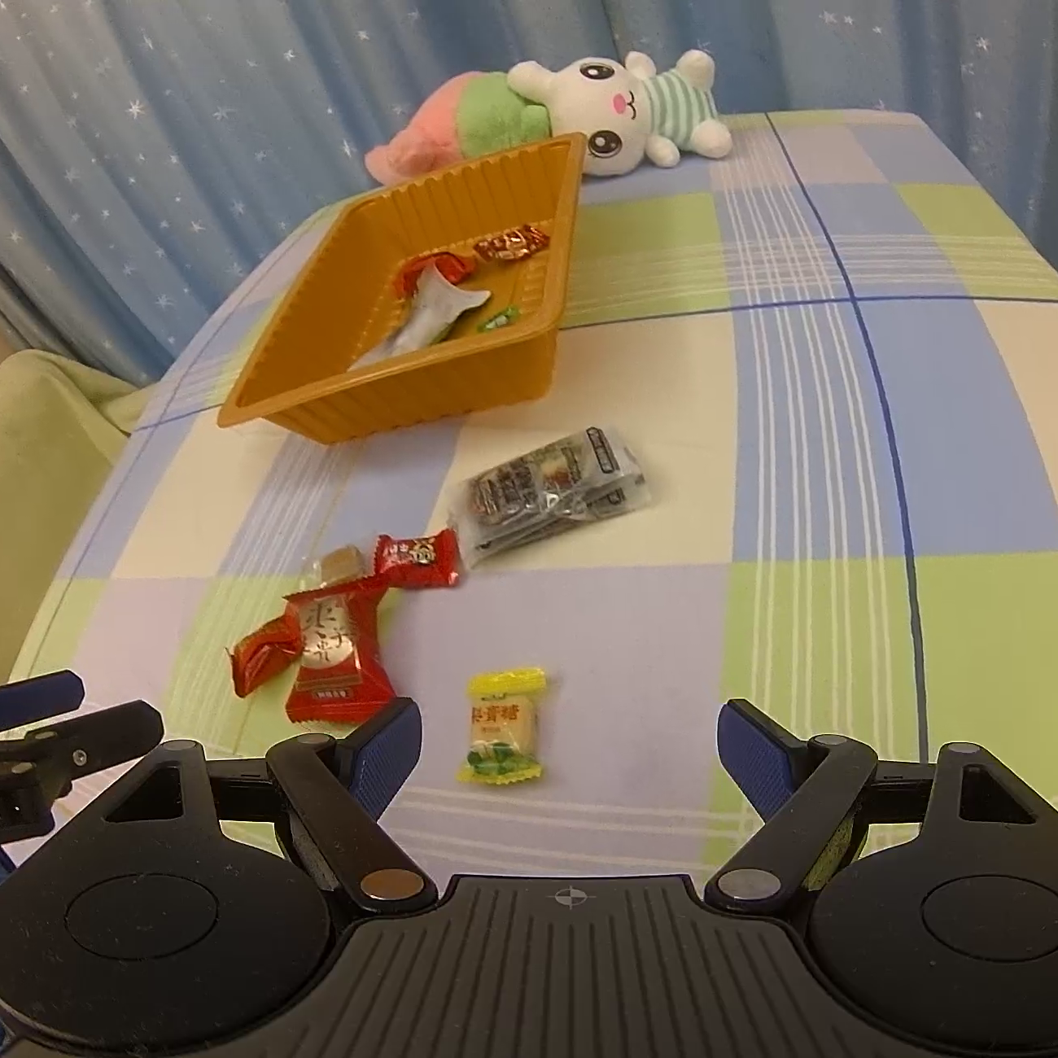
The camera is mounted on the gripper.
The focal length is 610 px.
How much is the width of the yellow candy, in millimetres? Just the number.
25
Say which is more distant from the camera: the plush toy or the yellow candy.
plush toy
